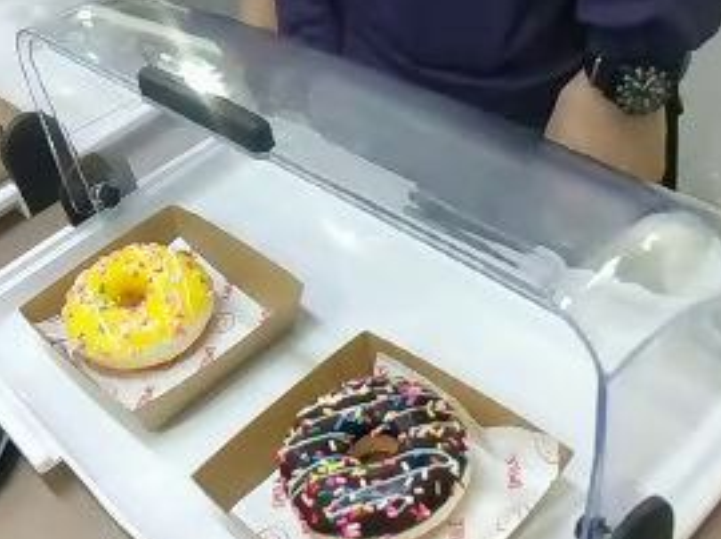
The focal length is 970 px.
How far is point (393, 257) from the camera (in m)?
0.595
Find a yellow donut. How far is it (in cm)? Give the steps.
Location: (137, 310)
Opposite edges: (67, 331), (211, 283)
Size in pixels = sqrt((211 - 67)**2 + (331 - 283)**2) = 152 px
Actual size ~ 9.0 cm
Distance from the camera = focal length * actual size / size in pixels = 970 * 9.0 / 152 = 57.4 cm
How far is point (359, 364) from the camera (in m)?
0.519
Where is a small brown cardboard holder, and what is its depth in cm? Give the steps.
Location: (201, 369)
Opposite edges: (80, 377), (248, 245)
Size in pixels = sqrt((248 - 80)**2 + (377 - 245)**2) = 214 px
Actual size ~ 13.0 cm
Distance from the camera = focal length * actual size / size in pixels = 970 * 13.0 / 214 = 58.9 cm
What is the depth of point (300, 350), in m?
0.560
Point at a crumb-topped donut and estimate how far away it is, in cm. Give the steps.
Location: (372, 457)
Opposite edges: (292, 505), (459, 422)
Size in pixels = sqrt((459 - 292)**2 + (505 - 422)**2) = 186 px
Actual size ~ 9.0 cm
Distance from the camera = focal length * actual size / size in pixels = 970 * 9.0 / 186 = 46.9 cm
